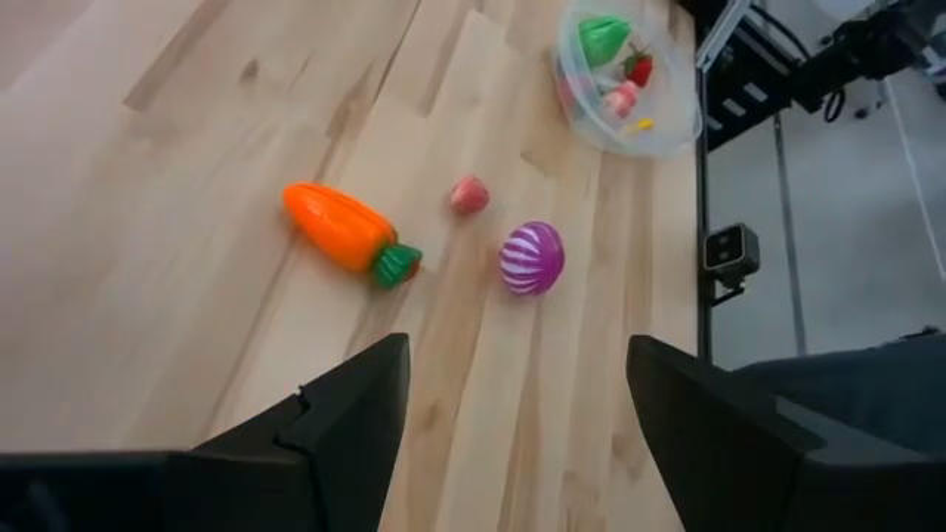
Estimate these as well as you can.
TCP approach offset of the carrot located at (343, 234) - 0.193m
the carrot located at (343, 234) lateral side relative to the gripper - Left
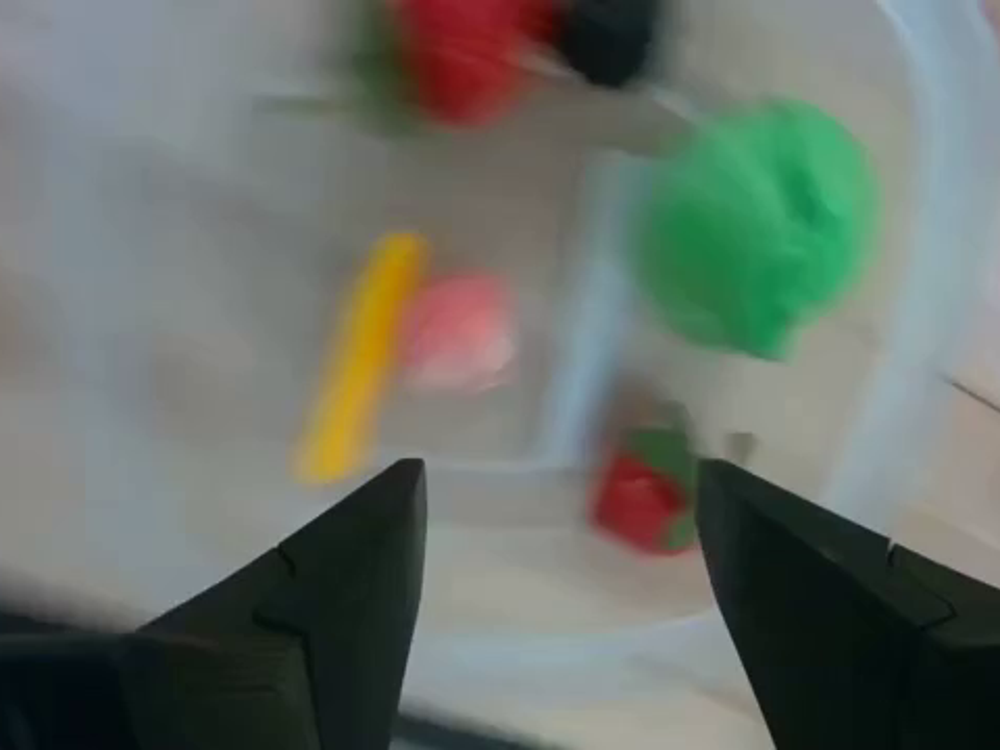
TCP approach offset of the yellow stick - 0.072m
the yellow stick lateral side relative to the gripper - Left
